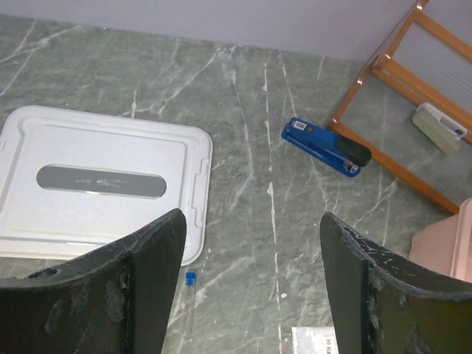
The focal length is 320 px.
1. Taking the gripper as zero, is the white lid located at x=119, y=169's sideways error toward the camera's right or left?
left
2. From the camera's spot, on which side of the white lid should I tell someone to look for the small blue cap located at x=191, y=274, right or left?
right
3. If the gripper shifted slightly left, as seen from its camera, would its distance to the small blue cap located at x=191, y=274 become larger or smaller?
smaller
